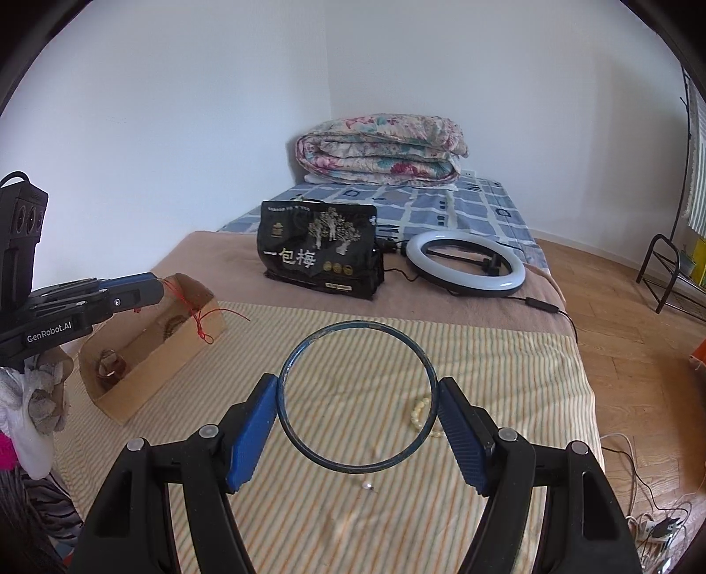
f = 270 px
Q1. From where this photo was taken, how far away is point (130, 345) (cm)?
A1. 37.1 centimetres

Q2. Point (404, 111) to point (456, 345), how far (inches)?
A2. 57.5 inches

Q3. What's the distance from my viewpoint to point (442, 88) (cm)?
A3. 107.5 centimetres

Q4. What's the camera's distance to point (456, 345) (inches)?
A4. 14.0 inches

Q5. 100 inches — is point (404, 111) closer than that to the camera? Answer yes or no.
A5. yes

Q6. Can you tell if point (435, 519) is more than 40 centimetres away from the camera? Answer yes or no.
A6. no

